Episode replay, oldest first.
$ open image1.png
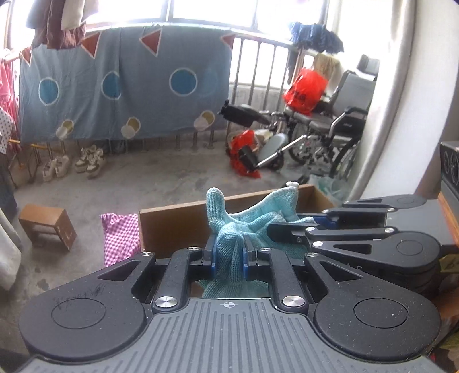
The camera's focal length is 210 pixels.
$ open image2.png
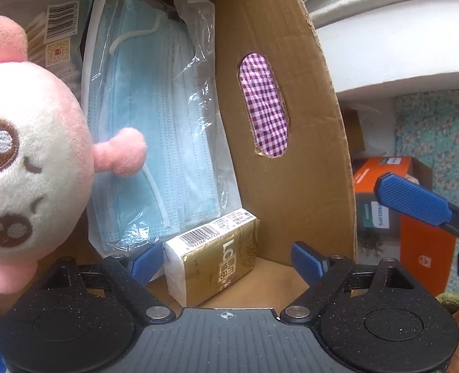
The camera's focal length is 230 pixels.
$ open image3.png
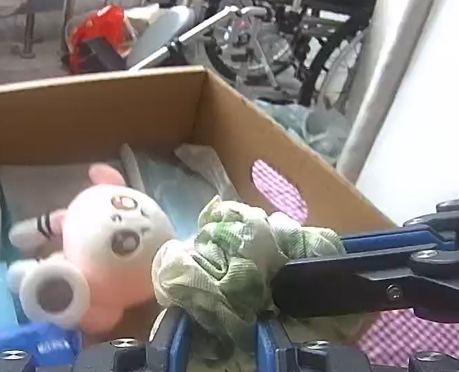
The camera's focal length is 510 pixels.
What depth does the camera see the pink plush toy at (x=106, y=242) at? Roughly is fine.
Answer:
~0.4 metres
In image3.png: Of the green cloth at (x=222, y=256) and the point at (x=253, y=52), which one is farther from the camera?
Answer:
the point at (x=253, y=52)
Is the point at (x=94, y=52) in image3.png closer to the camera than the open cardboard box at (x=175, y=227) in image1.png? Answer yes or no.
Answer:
no
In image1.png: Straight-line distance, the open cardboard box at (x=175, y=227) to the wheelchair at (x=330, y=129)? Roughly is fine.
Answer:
~1.1 metres
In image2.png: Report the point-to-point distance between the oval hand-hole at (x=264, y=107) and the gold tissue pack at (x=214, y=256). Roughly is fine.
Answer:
~0.1 metres
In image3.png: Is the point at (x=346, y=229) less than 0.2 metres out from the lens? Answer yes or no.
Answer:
no
